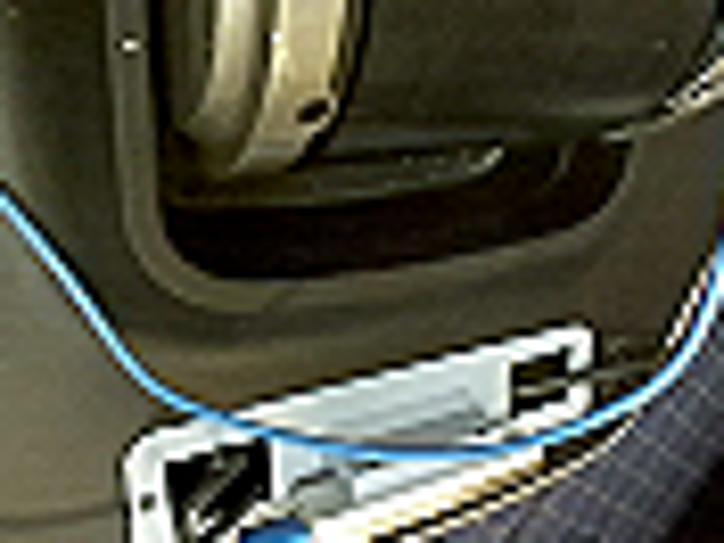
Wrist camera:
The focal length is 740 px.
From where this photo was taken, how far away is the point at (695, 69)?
Approx. 23.3 centimetres
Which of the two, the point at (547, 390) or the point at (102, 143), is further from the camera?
The point at (547, 390)
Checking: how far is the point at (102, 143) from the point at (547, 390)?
Approx. 23.4 centimetres
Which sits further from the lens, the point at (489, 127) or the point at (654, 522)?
The point at (654, 522)
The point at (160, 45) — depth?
Approx. 20.8 centimetres
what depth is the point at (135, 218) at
Approx. 21.7 centimetres
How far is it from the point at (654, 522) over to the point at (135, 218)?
Approx. 111.8 centimetres
